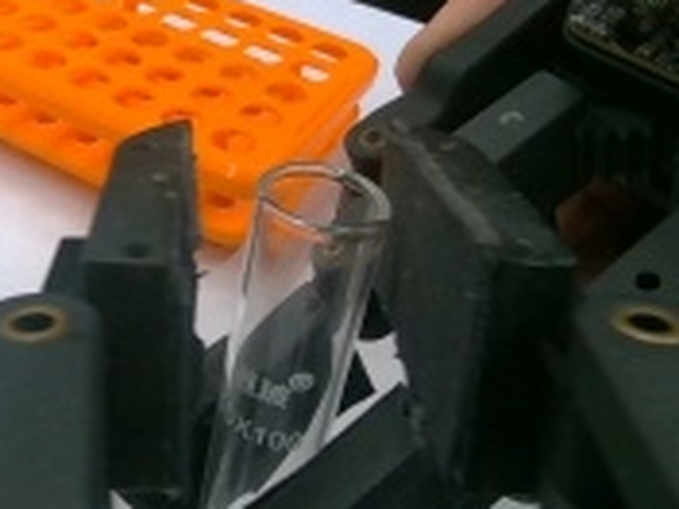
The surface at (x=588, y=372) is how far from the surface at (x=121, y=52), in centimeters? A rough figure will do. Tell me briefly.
Between the surface at (x=121, y=52) and the surface at (x=588, y=372), the distance is 31 cm.
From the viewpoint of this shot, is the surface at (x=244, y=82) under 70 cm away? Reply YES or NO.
YES
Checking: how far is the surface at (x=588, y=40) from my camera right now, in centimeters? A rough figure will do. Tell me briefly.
Looking through the camera, the surface at (x=588, y=40) is about 13 cm away.
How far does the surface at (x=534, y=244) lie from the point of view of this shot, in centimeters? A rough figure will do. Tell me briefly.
Looking through the camera, the surface at (x=534, y=244) is about 8 cm away.
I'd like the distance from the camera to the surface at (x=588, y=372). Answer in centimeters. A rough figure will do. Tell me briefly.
The surface at (x=588, y=372) lies at roughly 7 cm from the camera.
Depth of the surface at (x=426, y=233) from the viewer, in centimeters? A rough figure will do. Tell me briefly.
From where the picture was taken, the surface at (x=426, y=233) is about 9 cm away.
